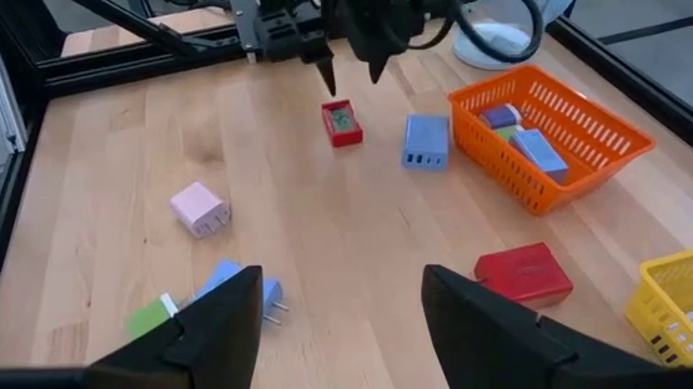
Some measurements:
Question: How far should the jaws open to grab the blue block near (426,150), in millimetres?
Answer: 45mm

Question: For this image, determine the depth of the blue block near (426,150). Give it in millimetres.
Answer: 412mm

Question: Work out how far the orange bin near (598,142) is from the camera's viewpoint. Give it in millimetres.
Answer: 393mm

